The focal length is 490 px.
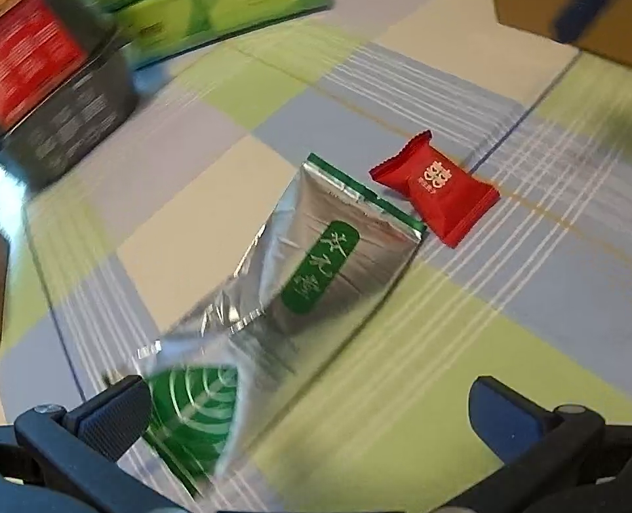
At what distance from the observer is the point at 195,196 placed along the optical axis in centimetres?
36.4

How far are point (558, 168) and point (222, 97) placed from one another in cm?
30.1

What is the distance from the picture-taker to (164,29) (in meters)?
0.494

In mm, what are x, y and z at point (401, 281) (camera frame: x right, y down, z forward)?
(47, 14, 269)

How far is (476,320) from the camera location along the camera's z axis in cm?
24.0

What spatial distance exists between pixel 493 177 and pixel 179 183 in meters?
0.237

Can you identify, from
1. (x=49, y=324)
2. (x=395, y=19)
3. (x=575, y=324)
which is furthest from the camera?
(x=395, y=19)

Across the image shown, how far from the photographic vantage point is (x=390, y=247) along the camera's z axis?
0.884ft

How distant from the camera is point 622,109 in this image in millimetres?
286

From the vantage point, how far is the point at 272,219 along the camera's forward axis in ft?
0.874

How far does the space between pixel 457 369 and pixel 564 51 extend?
0.283 m

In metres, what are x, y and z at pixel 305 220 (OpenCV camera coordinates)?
(-0.006, -0.019, 0.263)

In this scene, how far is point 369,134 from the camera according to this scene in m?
0.345

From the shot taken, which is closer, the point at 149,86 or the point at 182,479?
the point at 182,479

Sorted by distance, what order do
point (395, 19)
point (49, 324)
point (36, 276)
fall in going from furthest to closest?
point (395, 19)
point (36, 276)
point (49, 324)

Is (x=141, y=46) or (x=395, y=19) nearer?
(x=395, y=19)

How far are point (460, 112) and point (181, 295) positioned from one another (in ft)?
0.761

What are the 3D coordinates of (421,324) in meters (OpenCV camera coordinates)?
(0.055, 0.035, 0.249)

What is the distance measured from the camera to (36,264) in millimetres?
383

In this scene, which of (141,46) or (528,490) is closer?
(528,490)

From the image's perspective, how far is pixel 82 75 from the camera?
1.321 feet

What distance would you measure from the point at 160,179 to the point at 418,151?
0.720 feet

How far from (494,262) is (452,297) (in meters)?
0.032
